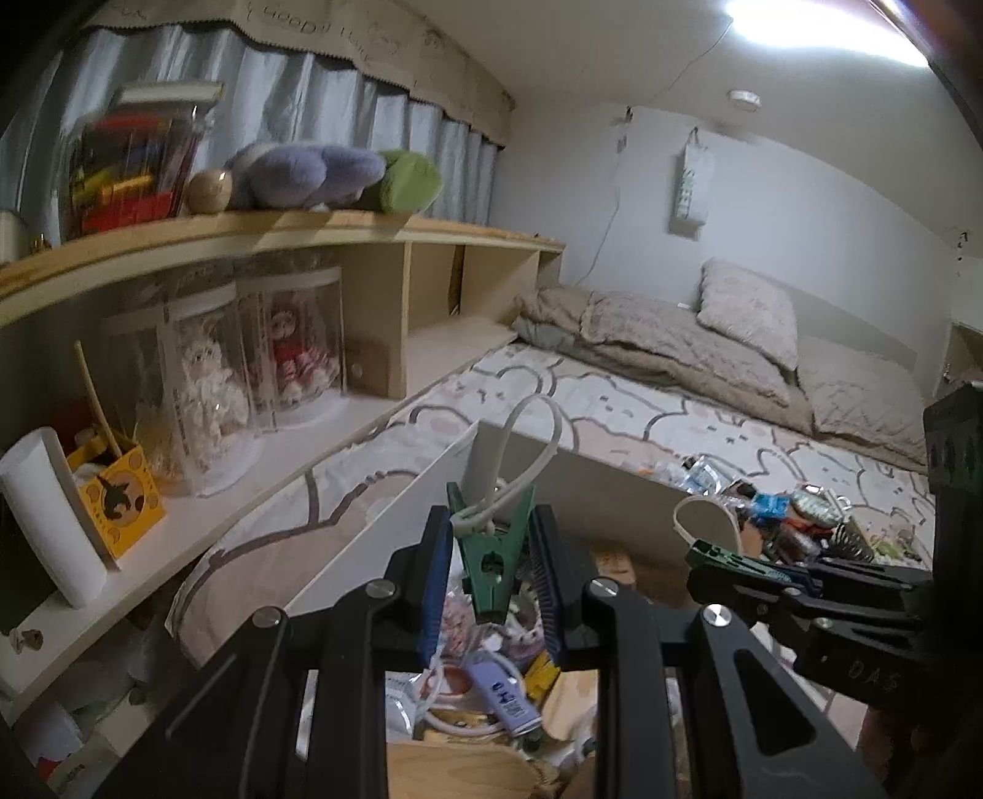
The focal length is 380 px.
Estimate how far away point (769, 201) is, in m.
0.92
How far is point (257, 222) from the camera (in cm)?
25.4
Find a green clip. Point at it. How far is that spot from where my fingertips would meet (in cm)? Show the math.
Where the fingertips would meet: pixel (487, 520), depth ≈ 13.1 cm
Green clip: pixel (489, 558), depth ≈ 10.7 cm
Ahead = object depth - fingertip depth = 10.7 - 13.1 = -2.4 cm
Right of the fingertips ≈ 0.1 cm
Down from the fingertips ≈ 0.6 cm
Distance = sqrt(ahead^2 + right^2 + down^2) = sqrt((-2.4)^2 + 0.1^2 + 0.6^2) = 2.5 cm
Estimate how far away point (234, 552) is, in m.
0.29
